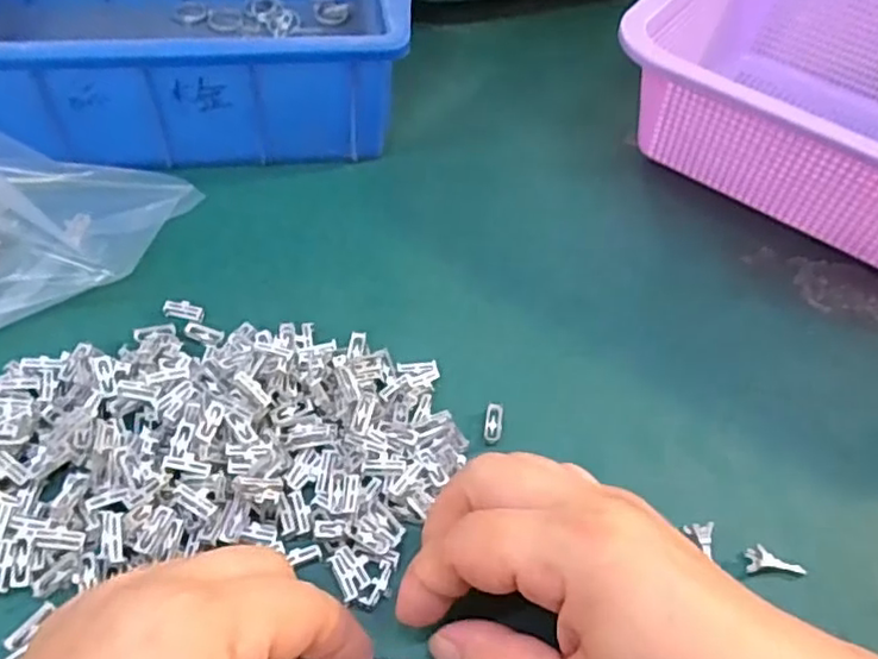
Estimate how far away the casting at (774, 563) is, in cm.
25.5
